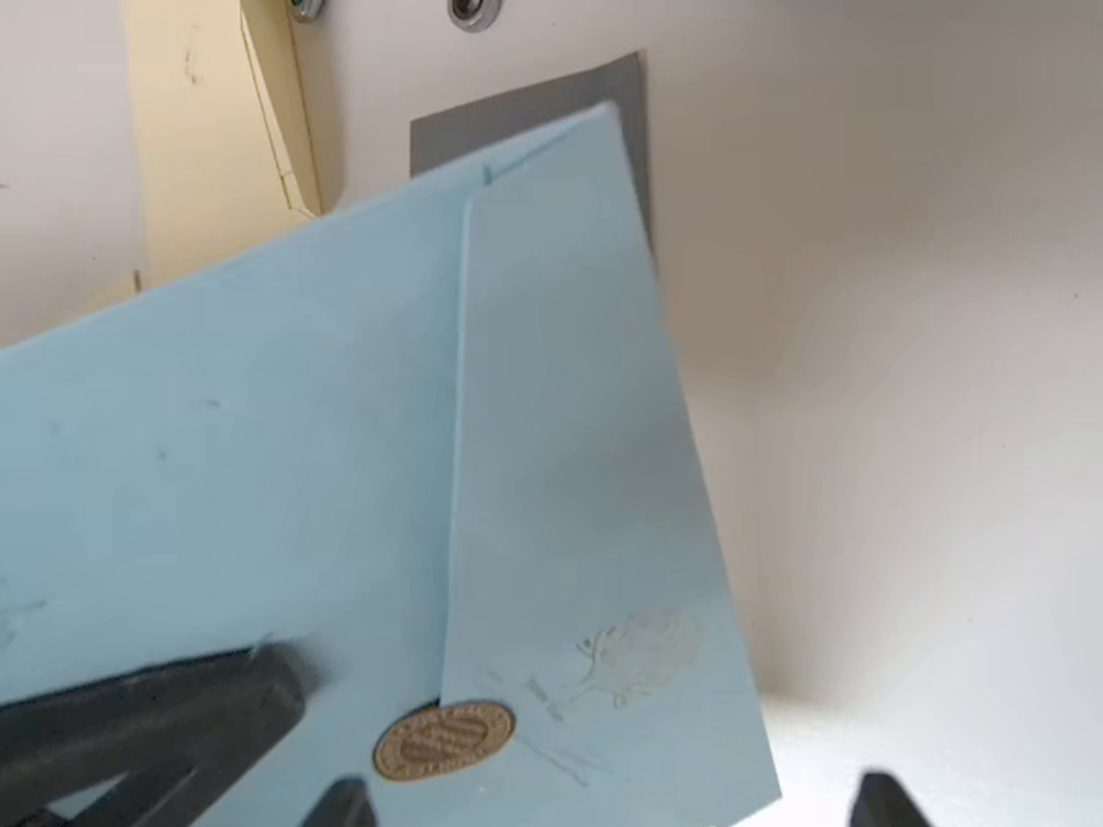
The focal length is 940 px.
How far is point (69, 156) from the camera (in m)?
0.524
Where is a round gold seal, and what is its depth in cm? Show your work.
Position in the image: (446, 742)
Endpoints: (373, 757), (514, 720)
Apparent size = √((514 - 373)² + (757 - 720)²) = 146 px
Physical size ≈ 2.8 cm
Depth = focal length · physical size / apparent size = 940 · 2.8 / 146 = 18.0 cm
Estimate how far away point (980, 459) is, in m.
0.276
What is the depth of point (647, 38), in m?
0.353
